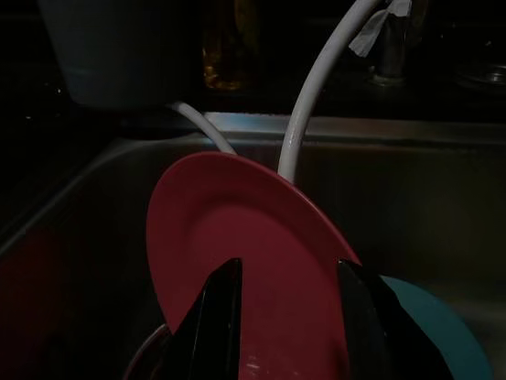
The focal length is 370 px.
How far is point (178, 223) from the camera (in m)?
0.259
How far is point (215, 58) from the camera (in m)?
0.333
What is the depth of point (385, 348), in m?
0.075
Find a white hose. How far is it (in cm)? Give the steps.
Pixel: (181, 107)
Edges: (176, 102), (235, 152)
Apparent span = √((235 - 176)² + (152 - 102)²) = 77 px
Real span ≈ 6.9 cm
Distance from the camera = focal length · real span / apparent span = 370 · 6.9 / 77 = 33.2 cm
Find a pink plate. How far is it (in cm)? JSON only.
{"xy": [220, 206], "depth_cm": 22.9}
